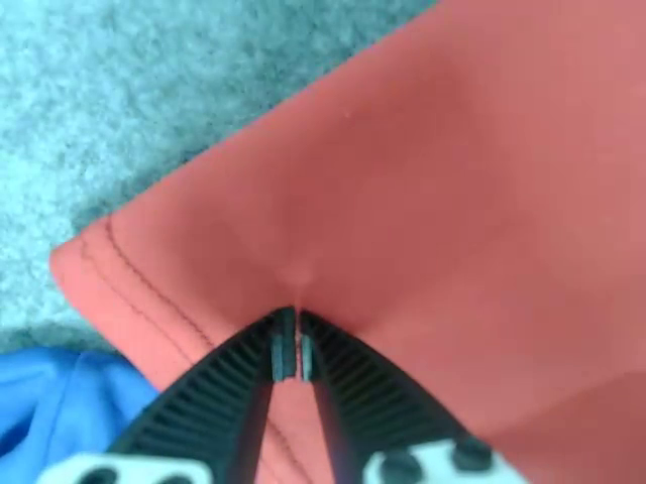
[INFO] estimated depth of the surface at (327, 38): 10.1 centimetres
[INFO] camera-to-surface at (493, 310) distance: 12.0 centimetres
[INFO] depth at the surface at (402, 331): 12.3 centimetres
[INFO] the surface at (278, 192) z-depth: 11.1 centimetres
[INFO] estimated depth of the surface at (232, 332): 12.1 centimetres
[INFO] 3D dist the surface at (283, 175) to the surface at (493, 310): 6.5 centimetres
[INFO] the surface at (283, 175) distance from viewpoint: 11.0 centimetres
